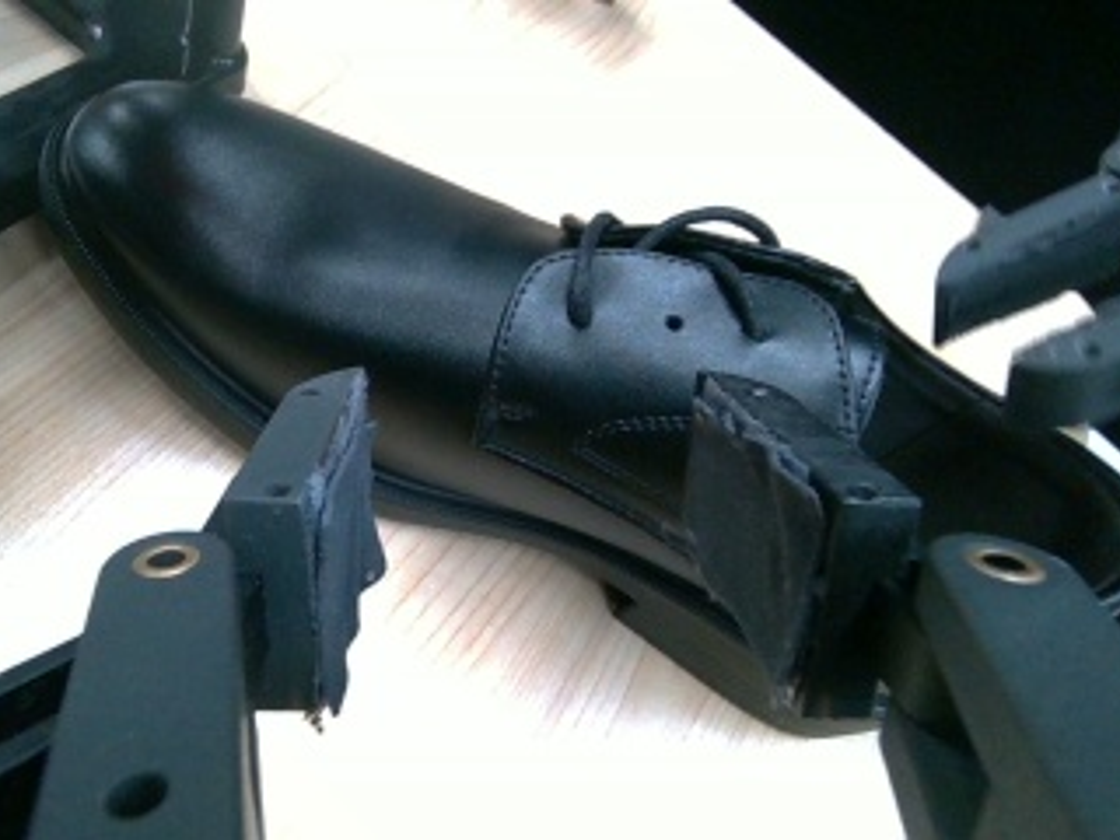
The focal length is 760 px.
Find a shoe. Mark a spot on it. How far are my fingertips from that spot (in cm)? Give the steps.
Where the fingertips would meet: pixel (523, 433), depth ≈ 11.2 cm
Shoe: pixel (281, 260), depth ≈ 18.4 cm
Ahead = object depth - fingertip depth = 18.4 - 11.2 = 7.2 cm
Right of the fingertips ≈ -5.2 cm
Down from the fingertips ≈ -4.1 cm
Straight-line distance = sqrt(ahead^2 + right^2 + down^2) = sqrt(7.2^2 + (-5.2)^2 + (-4.1)^2) = 9.8 cm
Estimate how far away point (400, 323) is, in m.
0.178
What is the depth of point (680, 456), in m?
0.163
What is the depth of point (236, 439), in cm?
20.4
